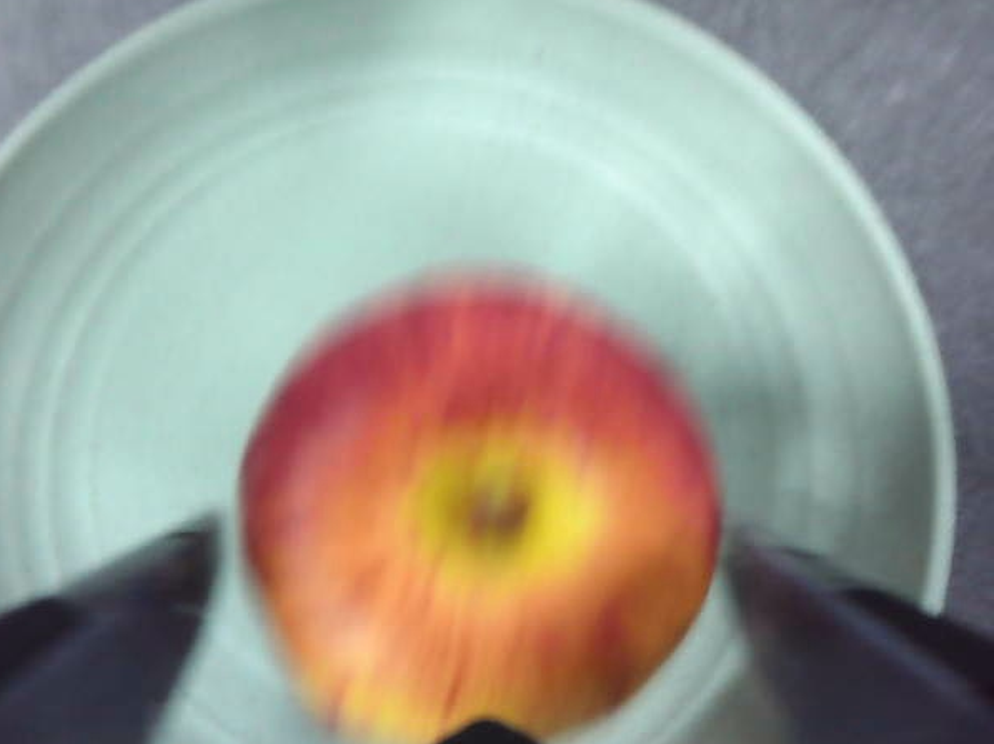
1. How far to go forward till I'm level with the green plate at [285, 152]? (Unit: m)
0.079 metres
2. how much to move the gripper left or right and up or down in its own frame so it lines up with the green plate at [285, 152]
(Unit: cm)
4.6 centimetres to the left, then 5.9 centimetres up
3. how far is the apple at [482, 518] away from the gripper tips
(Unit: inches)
1.5 inches
